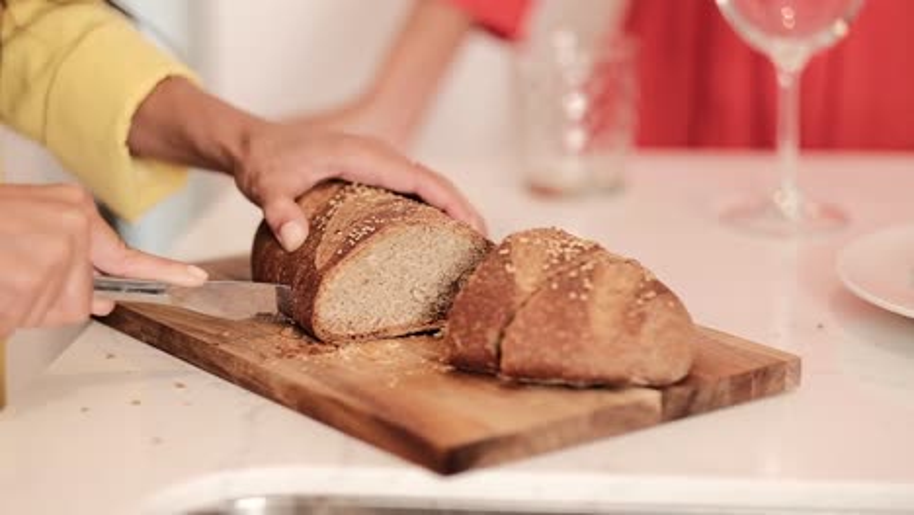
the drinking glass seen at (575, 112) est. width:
0.1 m.
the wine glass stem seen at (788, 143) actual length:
0.1 m.
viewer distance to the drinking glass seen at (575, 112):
2.0 m.
